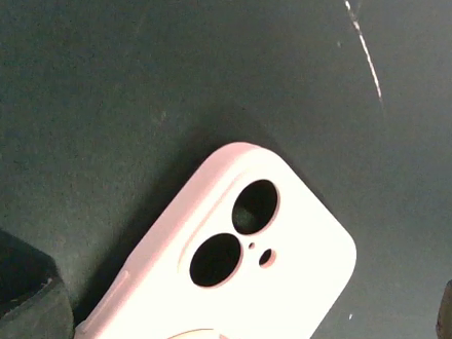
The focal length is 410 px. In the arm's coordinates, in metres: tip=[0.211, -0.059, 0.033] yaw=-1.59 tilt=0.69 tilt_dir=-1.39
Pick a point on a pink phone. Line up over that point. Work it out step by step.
Pink phone: pixel (220, 329)
Where the gripper would land: (209, 271)
Error right in the picture ≈ 0.000 m
Error up in the picture ≈ -0.017 m
Picture right, in the arm's axes = (cos(yaw), sin(yaw)) = (cos(-1.59), sin(-1.59)) = (-0.019, -1.000)
Picture up, in the arm's axes = (-sin(yaw), cos(yaw)) = (1.000, -0.019)
Move = error right × picture right + error up × picture up = 0.000 × (-0.019, -1.000) + (-0.017) × (1.000, -0.019) = (-0.017, 0.000) m
New position = tip + move = (0.211, -0.059) + (-0.017, 0.000) = (0.194, -0.059) m
Distance to move = √((-0.017)² + 0.000²) = 0.017 m
Lined up to begin with (within 0.02 m)? 0.017 < 0.02, so yes
